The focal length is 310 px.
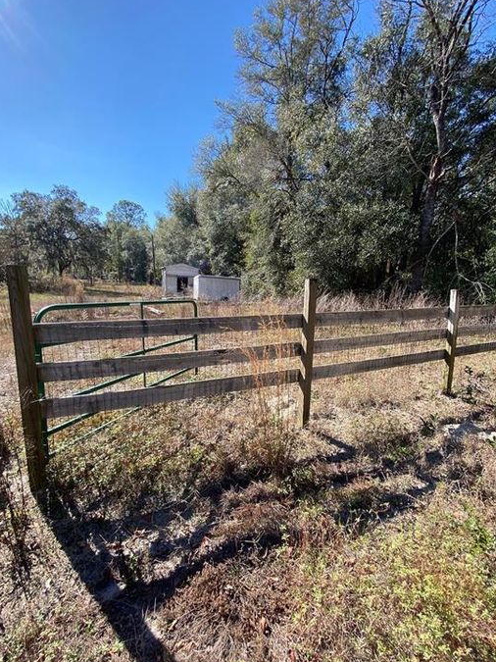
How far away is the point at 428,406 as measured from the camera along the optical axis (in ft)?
12.3

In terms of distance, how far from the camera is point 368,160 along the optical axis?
9.99 meters

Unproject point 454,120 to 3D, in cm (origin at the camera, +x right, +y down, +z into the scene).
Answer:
(662, -678, 989)

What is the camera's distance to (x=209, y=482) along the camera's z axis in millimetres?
2409

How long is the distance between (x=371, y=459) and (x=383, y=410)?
1.10 metres

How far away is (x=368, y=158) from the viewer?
392 inches

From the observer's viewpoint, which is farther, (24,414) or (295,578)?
(24,414)

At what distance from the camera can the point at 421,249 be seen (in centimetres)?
1052

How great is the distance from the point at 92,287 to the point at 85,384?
26398 millimetres

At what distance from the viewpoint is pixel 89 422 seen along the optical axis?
322cm

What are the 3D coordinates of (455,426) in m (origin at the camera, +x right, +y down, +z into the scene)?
(2.21, 1.01, 3.33)

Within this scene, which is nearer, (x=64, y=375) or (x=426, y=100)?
(x=64, y=375)

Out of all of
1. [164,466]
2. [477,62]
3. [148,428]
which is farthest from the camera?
[477,62]

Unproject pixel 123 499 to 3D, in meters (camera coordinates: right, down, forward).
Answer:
(-0.90, 1.20, 2.20)

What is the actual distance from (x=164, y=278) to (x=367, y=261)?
2275 centimetres

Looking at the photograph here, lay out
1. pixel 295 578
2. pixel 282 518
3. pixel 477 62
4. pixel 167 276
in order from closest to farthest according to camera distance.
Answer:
pixel 295 578
pixel 282 518
pixel 477 62
pixel 167 276

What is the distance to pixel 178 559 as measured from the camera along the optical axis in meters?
1.77

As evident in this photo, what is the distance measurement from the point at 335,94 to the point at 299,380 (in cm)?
1500

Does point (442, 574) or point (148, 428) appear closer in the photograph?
point (442, 574)

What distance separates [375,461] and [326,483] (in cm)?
60

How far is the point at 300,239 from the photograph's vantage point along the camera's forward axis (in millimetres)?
11532

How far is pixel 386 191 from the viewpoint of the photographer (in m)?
10.5

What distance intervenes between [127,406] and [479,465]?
9.42ft
